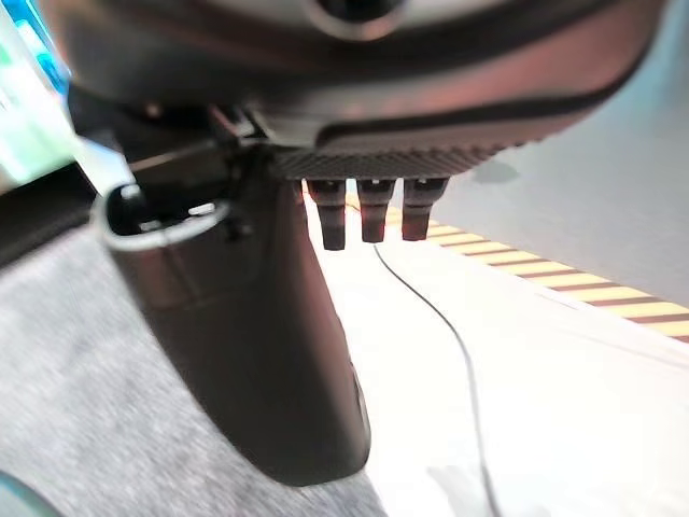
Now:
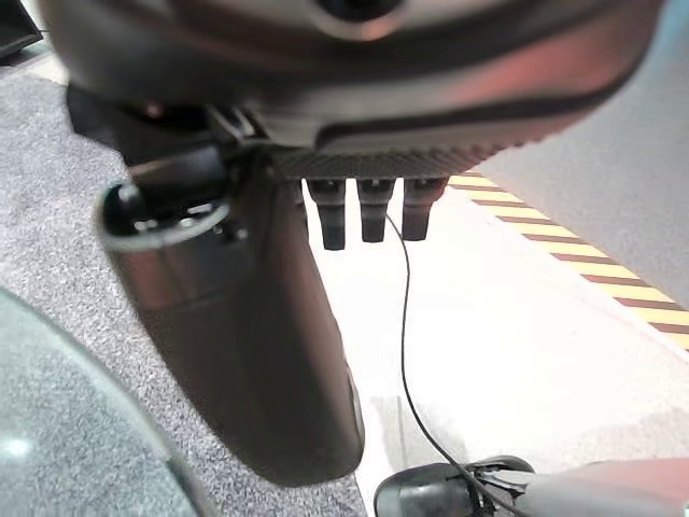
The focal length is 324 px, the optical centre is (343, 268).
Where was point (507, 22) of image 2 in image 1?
on the gripper
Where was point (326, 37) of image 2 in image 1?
on the gripper
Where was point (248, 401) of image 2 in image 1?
on the gripper
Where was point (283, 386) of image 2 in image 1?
on the gripper
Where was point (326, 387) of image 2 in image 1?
on the gripper
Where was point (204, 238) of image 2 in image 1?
on the gripper
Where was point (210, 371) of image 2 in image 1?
on the gripper
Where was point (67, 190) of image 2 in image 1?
[118, 330]
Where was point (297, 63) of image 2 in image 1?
on the gripper
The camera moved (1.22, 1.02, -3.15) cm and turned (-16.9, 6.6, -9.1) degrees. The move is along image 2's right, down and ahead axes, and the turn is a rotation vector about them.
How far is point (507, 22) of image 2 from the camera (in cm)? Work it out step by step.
In image 1: it moves with the camera, so can't triangulate
Depth ≈ 4.1 cm
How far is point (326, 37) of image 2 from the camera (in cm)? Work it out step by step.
In image 1: it moves with the camera, so can't triangulate
Depth ≈ 4.1 cm
